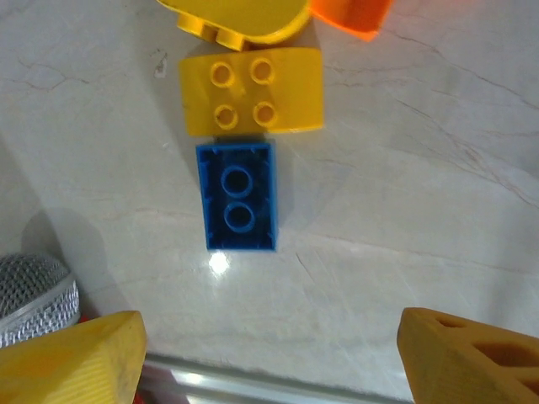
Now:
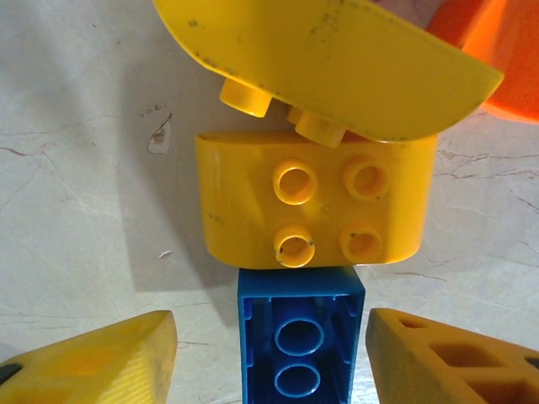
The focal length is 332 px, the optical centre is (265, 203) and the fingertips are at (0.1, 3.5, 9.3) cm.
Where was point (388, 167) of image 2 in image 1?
[274, 62]
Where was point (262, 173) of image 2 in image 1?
[206, 72]
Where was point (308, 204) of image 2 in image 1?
[233, 90]
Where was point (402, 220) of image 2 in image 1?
[293, 101]
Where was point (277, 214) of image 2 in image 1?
[216, 97]
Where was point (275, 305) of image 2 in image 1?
[220, 157]
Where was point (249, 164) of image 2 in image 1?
[199, 68]
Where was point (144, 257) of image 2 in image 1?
[153, 148]
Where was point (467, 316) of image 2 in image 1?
[377, 197]
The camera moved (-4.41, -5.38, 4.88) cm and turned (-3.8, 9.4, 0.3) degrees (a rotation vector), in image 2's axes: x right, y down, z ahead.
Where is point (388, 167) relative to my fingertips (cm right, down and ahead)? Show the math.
In image 1: (274, 62)
Lens distortion: small
Without the rotation = (274, 62) rotated by (3.8, -9.4, -0.3) degrees = (218, 34)
Parallax in x = 218 - 388 = -170 px
Pixels from centre = 218 - 265 = -47 px
Depth = (focal length · move right - pixels from centre · move ahead) / parallax = (332 · (-4.41) - (-47) · 4.88) / (-170) = (-1464.12 - (-229.36)) / (-170) = -1234.76 / (-170) = 7.3 cm
Right of the camera = (x - centre x) · depth / focal length = (388 - 265) · 7.3 / 332 = 2.7 cm
Down from the camera = (y - centre y) · depth / focal length = (167 - 203) · 7.3 / 332 = -0.8 cm
From the fingertips = (right, down, depth) - fingertips = (2.7, -0.8, 7.3) - (0.1, 3.5, 9.3) = (2.6, -4.3, -2.0) cm
If I closed now, would that point be between the fingertips? no
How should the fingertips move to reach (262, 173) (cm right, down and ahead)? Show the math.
In image 1: (206, 72)
Lens distortion: small
Without the rotation = (206, 72) rotated by (3.8, -9.4, -0.3) degrees = (144, 40)
Parallax in y = 40 - 173 = -133 px
Pixels from centre = 40 - 203 = -163 px
Depth = (focal length · move down - pixels from centre · move ahead) / parallax = (332 · (-5.38) - (-163) · 4.88) / (-133) = (-1786.16 - (-795.44)) / (-133) = -990.72 / (-133) = 7.4 cm
Right of the camera = (x - centre x) · depth / focal length = (262 - 265) · 7.4 / 332 = -0.1 cm
Down from the camera = (y - centre y) · depth / focal length = (173 - 203) · 7.4 / 332 = -0.7 cm
From the fingertips = (right, down, depth) - fingertips = (-0.1, -0.7, 7.4) - (0.1, 3.5, 9.3) = (-0.2, -4.2, -1.9) cm
If I closed now, would that point be between the fingertips? no
